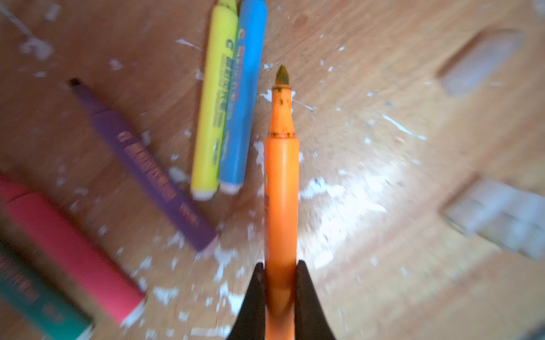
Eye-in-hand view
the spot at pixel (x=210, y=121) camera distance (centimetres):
10.7
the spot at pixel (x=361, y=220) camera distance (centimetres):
12.8
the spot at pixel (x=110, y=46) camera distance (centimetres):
11.4
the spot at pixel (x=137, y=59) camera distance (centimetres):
11.5
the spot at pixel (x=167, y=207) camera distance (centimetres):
11.2
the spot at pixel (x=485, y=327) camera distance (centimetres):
13.9
